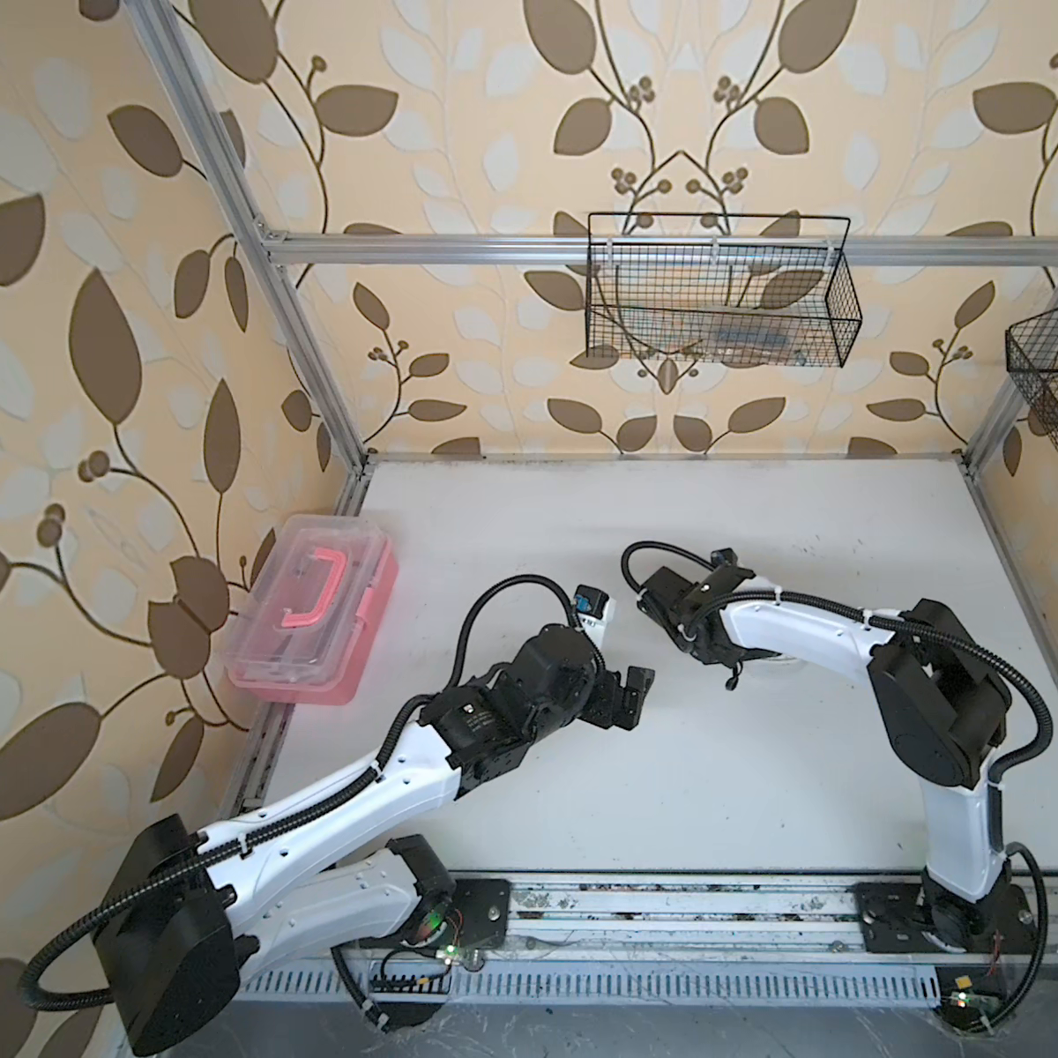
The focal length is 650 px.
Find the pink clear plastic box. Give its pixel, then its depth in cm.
(312, 629), 88.3 cm
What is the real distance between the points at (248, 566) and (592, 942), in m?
0.686
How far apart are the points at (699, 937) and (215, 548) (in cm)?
77.9
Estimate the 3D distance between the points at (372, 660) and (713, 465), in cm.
68.6
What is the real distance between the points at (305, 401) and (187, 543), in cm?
38.3
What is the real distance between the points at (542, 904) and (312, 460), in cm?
82.1
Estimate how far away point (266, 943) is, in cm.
48.1
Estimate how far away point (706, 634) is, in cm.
68.5
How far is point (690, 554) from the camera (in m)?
0.844
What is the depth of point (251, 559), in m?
0.951
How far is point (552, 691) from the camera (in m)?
0.602
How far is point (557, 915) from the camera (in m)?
0.765
